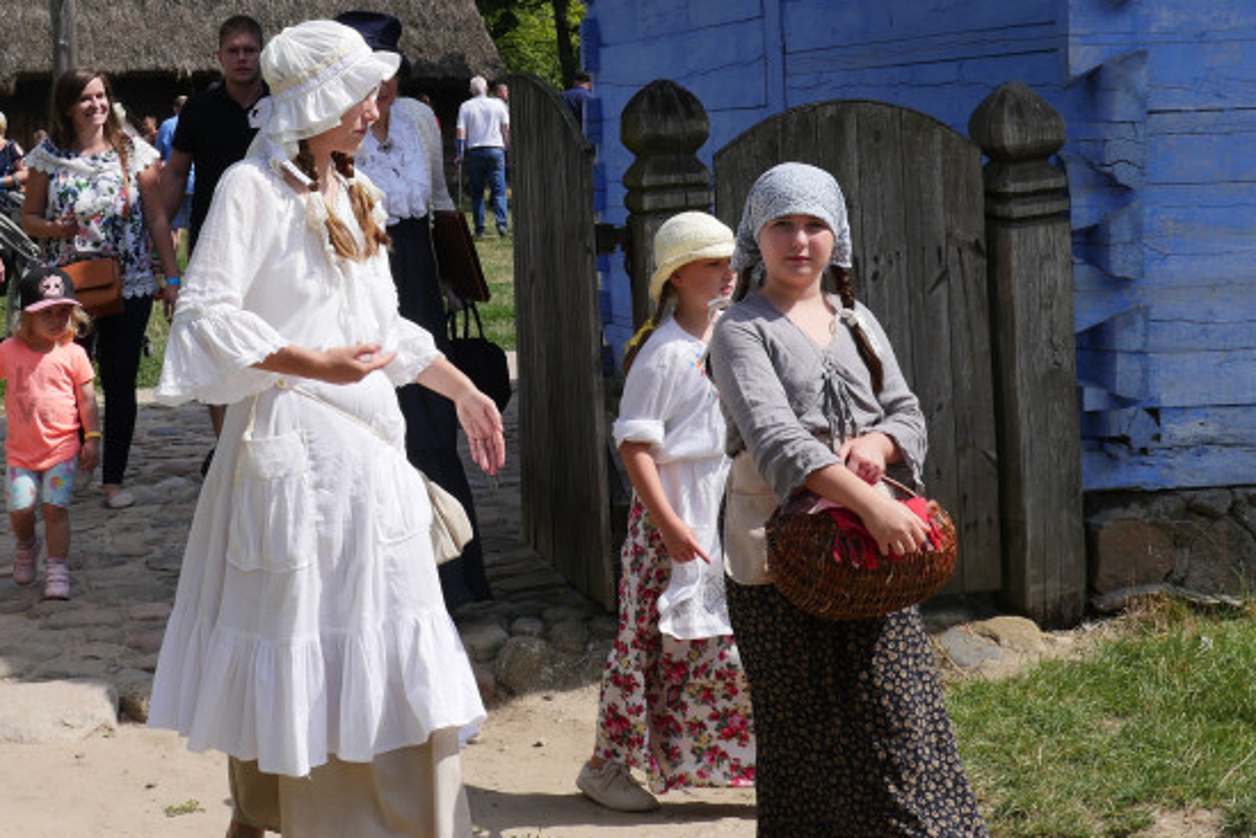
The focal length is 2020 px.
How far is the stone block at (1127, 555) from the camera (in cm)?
600.8
